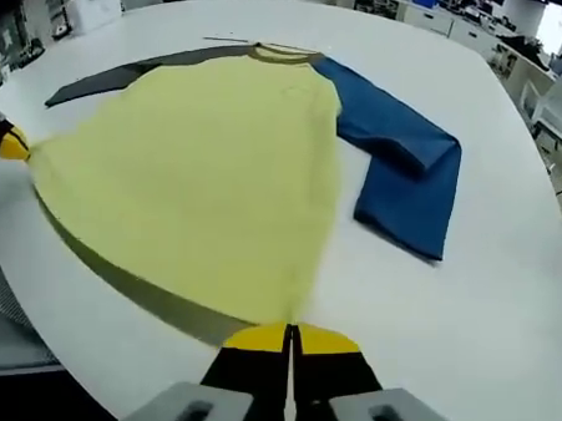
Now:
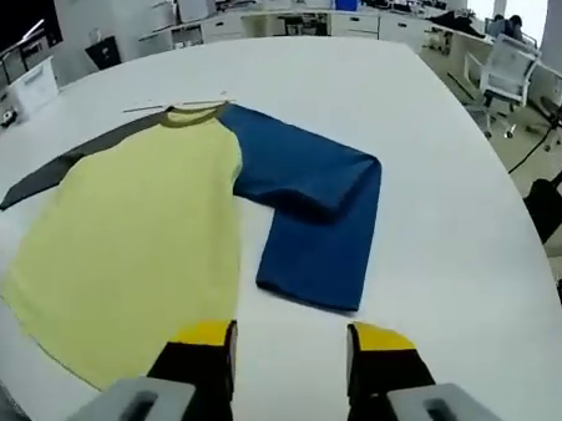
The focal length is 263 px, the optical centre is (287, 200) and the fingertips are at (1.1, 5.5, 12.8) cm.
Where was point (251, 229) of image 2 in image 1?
[348, 167]
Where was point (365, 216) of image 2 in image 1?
[448, 185]
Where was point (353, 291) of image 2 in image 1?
[438, 244]
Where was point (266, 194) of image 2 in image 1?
[366, 140]
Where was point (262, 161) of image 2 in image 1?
[359, 111]
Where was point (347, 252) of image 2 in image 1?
[433, 210]
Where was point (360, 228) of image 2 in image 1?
[444, 194]
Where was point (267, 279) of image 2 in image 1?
[367, 212]
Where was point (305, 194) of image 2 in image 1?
[406, 149]
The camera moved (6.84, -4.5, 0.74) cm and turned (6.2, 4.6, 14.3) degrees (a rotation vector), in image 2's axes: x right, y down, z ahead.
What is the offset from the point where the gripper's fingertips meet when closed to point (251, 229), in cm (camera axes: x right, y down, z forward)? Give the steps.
In image 1: (348, 167)
Lens distortion: small
Without the rotation = (348, 167) rotated by (-6.2, -4.6, -14.3) degrees = (320, 185)
Disparity in x = 320 - 251 = 69 px
Pixels from centre = 320 - 287 = 33 px
Depth = (focal length · move right - pixels from centre · move ahead) / disparity = (263 · 6.84 - 33 · 0.74) / 69 = (1798.92 - 24.42) / 69 = 1774.5 / 69 = 25.7 cm
Right of the camera = (x - centre x) · depth / focal length = (251 - 287) · 25.7 / 263 = -3.5 cm
Down from the camera = (y - centre y) · depth / focal length = (229 - 200) · 25.7 / 263 = 2.8 cm
From the fingertips = (right, down, depth) - fingertips = (-3.5, 2.8, 25.7) - (1.1, 5.5, 12.8) = (-4.6, -2.7, 12.9) cm
Would closing now pinch that exact spot? no
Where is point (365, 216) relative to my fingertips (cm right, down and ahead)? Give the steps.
In image 1: (448, 185)
Lens distortion: too large to triangulate
Estimated depth ≈ 25.1 cm
Right of the camera ≈ 7.7 cm
Down from the camera ≈ 1.5 cm
From the fingertips = (right, down, depth) - fingertips = (7.7, 1.5, 25.1) - (1.1, 5.5, 12.8) = (6.6, -4.0, 12.3) cm
Would closing now pinch that exact spot? no
